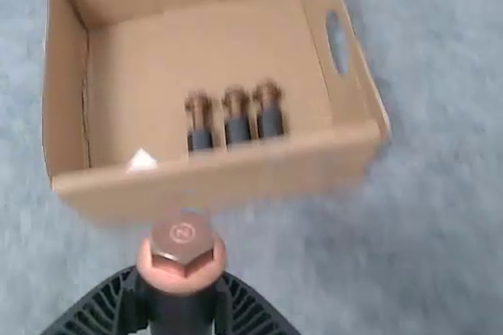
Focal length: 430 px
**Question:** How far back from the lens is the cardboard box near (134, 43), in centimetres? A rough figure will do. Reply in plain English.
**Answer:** The range from the camera to the cardboard box near (134, 43) is 36 cm.

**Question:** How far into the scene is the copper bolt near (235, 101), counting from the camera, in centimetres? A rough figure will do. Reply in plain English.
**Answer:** The range from the camera to the copper bolt near (235, 101) is 31 cm.

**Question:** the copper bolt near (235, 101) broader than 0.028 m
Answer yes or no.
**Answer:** no

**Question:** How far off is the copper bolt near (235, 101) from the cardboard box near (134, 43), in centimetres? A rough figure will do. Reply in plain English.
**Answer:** The direct distance between the cardboard box near (134, 43) and the copper bolt near (235, 101) works out to 11 cm.

